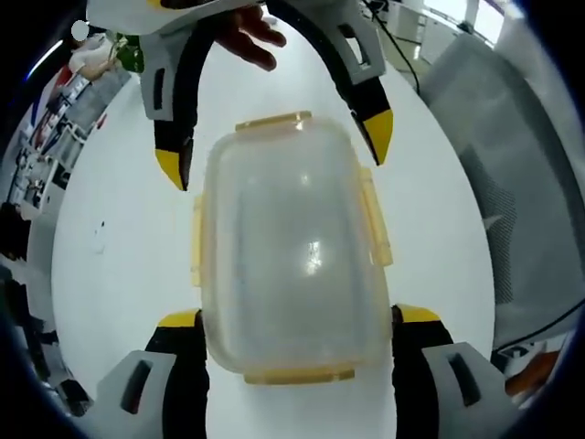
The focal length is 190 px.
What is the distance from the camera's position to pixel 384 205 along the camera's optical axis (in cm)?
18.5

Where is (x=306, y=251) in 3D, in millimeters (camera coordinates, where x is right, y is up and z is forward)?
(7, -25, 157)

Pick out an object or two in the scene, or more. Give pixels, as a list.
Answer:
- grey mesh chair [512, 183]
- white table [119, 265]
- clear plastic container [292, 247]

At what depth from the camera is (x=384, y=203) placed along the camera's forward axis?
0.608 ft

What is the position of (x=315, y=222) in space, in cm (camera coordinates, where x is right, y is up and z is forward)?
(1.5, -0.2, 16.2)

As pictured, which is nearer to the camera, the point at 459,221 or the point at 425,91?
the point at 459,221

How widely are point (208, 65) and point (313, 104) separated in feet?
1.232

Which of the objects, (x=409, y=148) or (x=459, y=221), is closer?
(x=459, y=221)

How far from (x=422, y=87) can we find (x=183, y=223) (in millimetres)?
447

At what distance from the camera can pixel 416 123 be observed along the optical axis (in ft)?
0.714

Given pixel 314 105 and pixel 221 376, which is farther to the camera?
pixel 314 105

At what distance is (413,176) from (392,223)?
68mm

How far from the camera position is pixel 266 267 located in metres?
0.156

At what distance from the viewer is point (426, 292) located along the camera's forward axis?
152 mm

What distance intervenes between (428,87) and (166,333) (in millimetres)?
451

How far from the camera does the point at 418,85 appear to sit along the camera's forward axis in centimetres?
24.6

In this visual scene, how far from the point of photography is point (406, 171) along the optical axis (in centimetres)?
19.5

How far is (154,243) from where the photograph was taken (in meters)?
0.198
